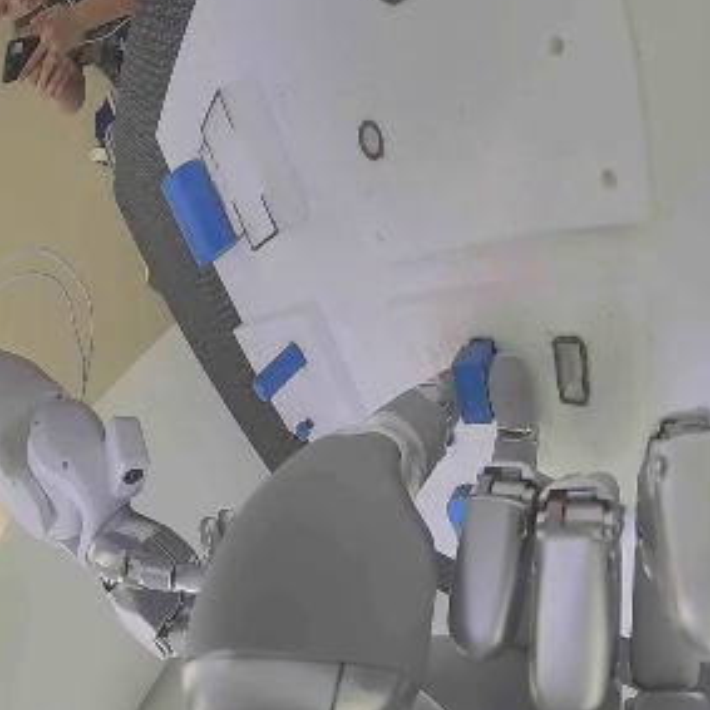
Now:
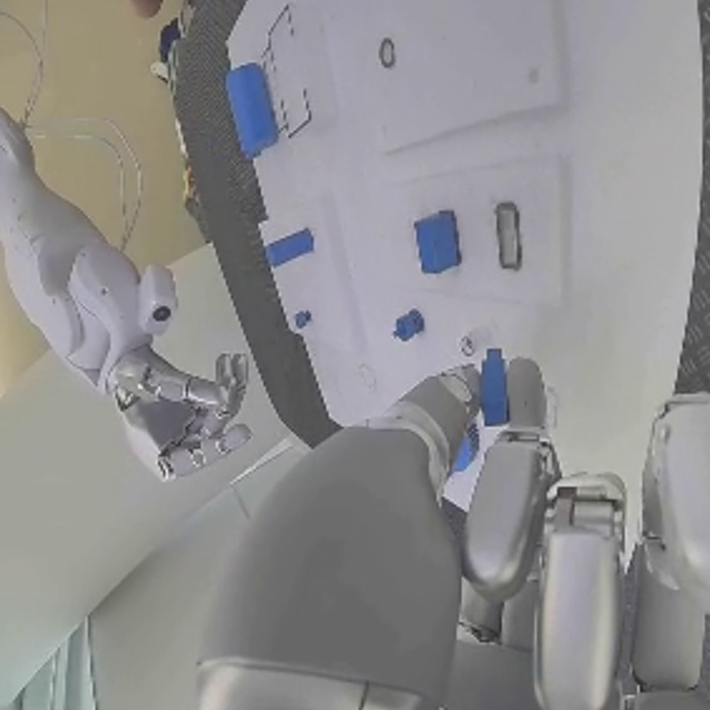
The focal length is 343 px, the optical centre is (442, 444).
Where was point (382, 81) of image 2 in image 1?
[369, 176]
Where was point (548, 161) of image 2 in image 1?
[624, 288]
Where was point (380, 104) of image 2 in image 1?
[369, 205]
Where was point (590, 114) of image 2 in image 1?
[684, 230]
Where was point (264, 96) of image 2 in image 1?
[213, 199]
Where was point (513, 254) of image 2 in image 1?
[577, 389]
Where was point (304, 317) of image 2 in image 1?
[307, 425]
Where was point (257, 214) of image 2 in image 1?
[230, 317]
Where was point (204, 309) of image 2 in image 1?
[190, 391]
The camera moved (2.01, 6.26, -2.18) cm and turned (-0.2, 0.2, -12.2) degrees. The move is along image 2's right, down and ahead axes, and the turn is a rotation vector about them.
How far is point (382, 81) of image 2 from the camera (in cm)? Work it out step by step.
Same point in image 1: (369, 176)
Lens distortion: too large to triangulate
Estimated depth ≈ 13.8 cm
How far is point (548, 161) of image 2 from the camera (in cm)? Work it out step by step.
Same point in image 1: (624, 288)
Lens distortion: too large to triangulate
Estimated depth ≈ 11.2 cm
